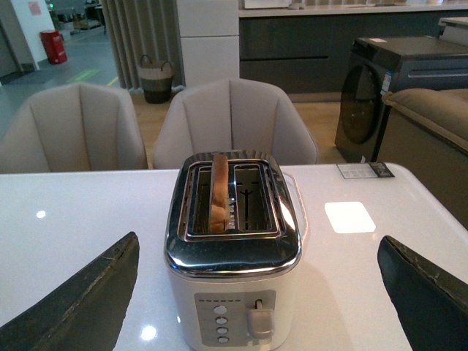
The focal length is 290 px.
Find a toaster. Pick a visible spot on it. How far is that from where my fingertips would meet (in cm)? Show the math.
Where the fingertips would meet: pixel (256, 244), depth ≈ 10.0 cm
Toaster: pixel (230, 257), depth ≈ 29.1 cm
Forward = object depth − fingertip depth = 29.1 − 10.0 = 19.1 cm
Right of the fingertips ≈ -1.1 cm
Down from the fingertips ≈ 5.6 cm
Distance = √(forward² + right² + down²) = √(19.1² + (-1.1)² + 5.6²) = 19.9 cm
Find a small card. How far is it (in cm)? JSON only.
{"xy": [364, 170], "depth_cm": 77.9}
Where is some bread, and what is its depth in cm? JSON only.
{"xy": [219, 192], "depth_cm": 34.2}
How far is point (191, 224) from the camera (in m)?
0.336
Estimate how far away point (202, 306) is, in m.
0.302
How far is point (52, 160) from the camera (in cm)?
96.4
